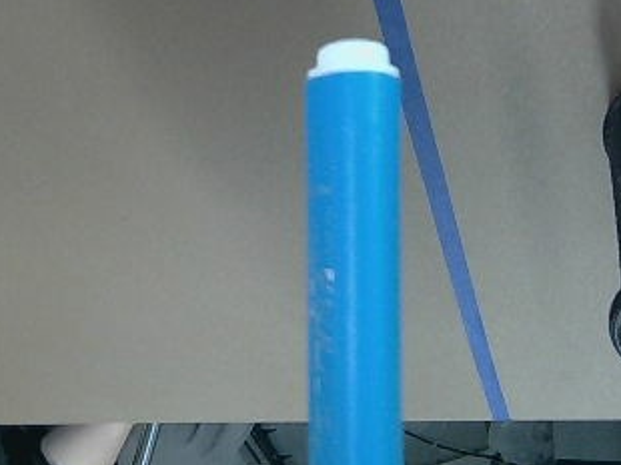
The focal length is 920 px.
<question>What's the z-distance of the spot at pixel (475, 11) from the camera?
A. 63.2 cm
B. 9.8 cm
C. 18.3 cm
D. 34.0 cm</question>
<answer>D</answer>
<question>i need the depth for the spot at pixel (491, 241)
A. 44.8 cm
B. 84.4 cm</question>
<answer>A</answer>
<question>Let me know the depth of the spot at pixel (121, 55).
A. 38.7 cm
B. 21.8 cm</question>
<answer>A</answer>
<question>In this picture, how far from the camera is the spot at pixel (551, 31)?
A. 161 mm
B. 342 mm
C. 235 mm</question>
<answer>B</answer>
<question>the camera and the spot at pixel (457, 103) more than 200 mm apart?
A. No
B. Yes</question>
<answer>B</answer>
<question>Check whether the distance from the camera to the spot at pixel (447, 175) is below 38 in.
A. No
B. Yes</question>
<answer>B</answer>
